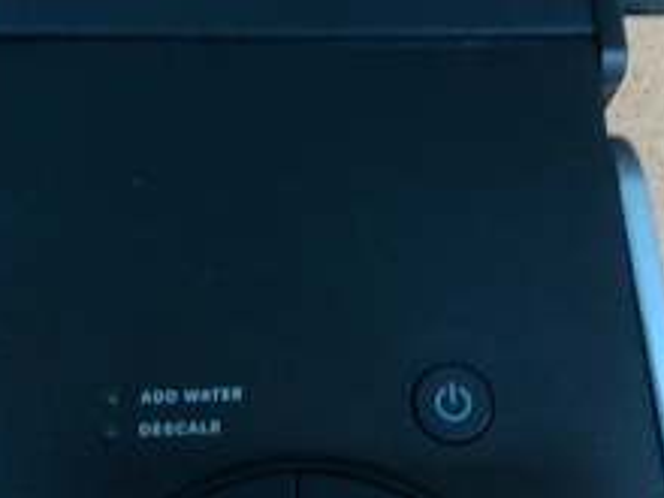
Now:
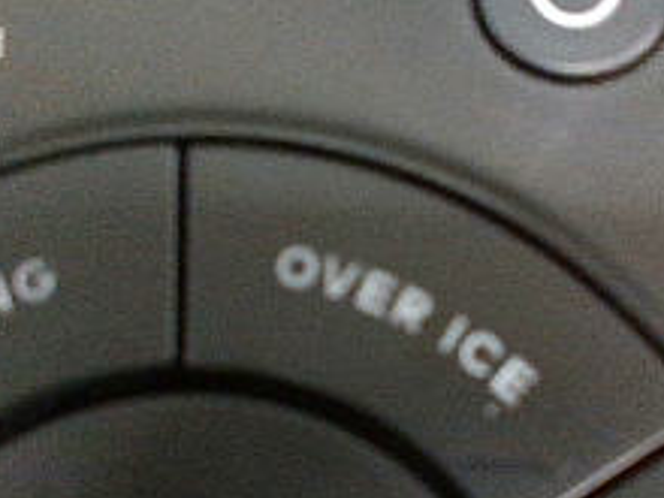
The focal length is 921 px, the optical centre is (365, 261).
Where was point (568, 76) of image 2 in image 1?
[451, 442]
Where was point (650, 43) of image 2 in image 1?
[484, 426]
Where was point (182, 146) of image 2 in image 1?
[297, 474]
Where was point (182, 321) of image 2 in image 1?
out of view
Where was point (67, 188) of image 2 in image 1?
[251, 492]
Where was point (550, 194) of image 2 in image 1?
[444, 493]
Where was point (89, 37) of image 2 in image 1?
[256, 423]
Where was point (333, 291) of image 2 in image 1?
out of view
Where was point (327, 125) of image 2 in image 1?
[354, 462]
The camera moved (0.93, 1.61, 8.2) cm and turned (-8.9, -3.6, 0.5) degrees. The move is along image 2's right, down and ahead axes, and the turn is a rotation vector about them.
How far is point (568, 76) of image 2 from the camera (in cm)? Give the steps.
Match in image 1: (451, 442)
Lens distortion: small
With the camera's turn undone = (451, 442) rotated by (8.9, 3.6, -0.5) degrees = (509, 296)
Disparity in y = 296 - 76 = 220 px
Pixels from centre = 296 - 261 = 35 px
Depth = (focal length · move down - pixels from centre · move ahead) / disparity = (921 · 1.61 - 35 · 8.2) / 220 = (1482.81 - 287) / 220 = 1195.81 / 220 = 5.4 cm
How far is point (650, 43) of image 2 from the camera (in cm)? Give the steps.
Match in image 1: (484, 426)
Lens distortion: small
With the camera's turn undone = (484, 426) rotated by (8.9, 3.6, -0.5) degrees = (542, 281)
Disparity in y = 281 - 43 = 238 px
Pixels from centre = 281 - 261 = 20 px
Depth = (focal length · move down - pixels from centre · move ahead) / disparity = (921 · 1.61 - 20 · 8.2) / 238 = (1482.81 - 164) / 238 = 1318.81 / 238 = 5.5 cm
